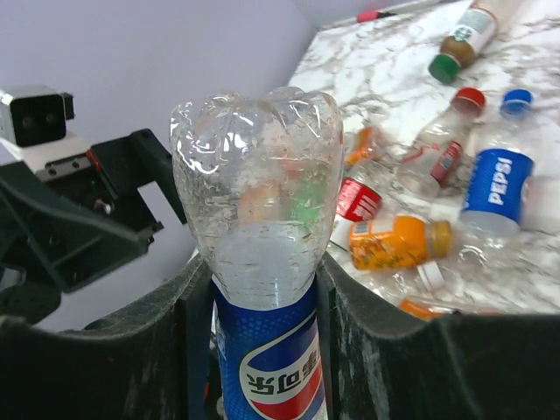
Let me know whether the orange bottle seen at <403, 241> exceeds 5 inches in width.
No
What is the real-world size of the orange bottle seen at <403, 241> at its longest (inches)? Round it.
5 inches or so.
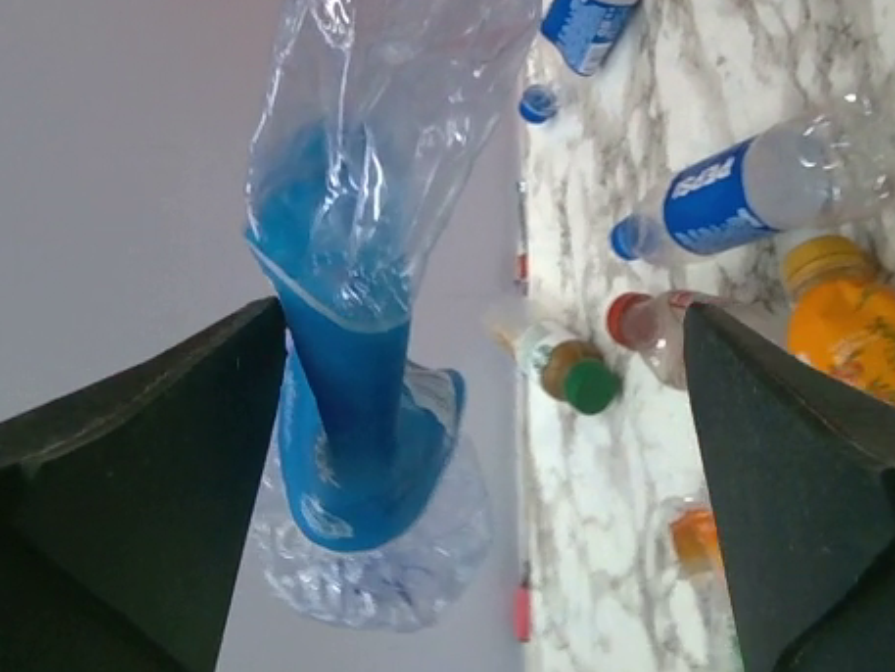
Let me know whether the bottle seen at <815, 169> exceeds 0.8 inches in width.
Yes
